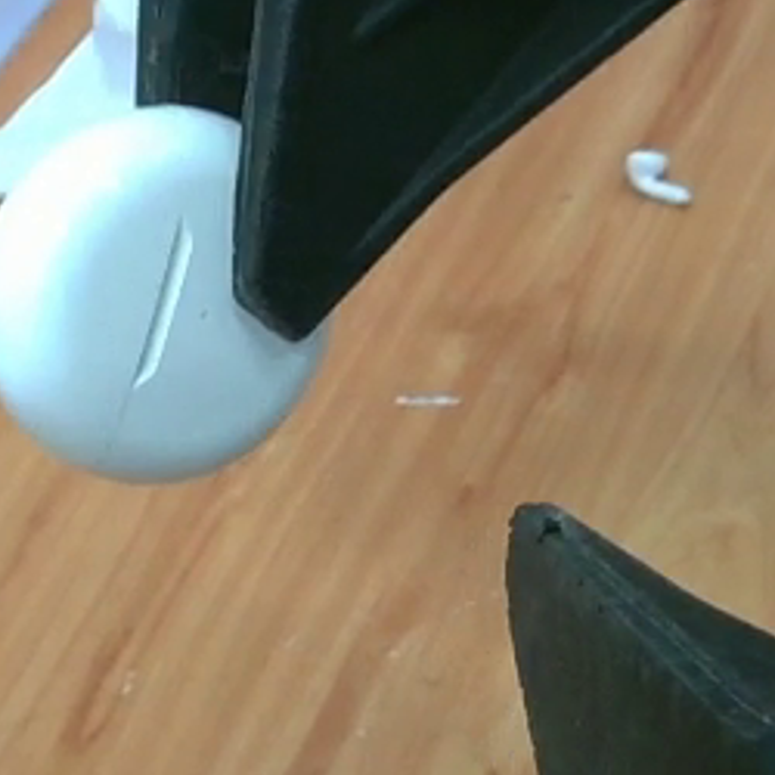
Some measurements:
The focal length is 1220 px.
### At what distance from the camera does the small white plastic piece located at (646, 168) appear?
19 inches.

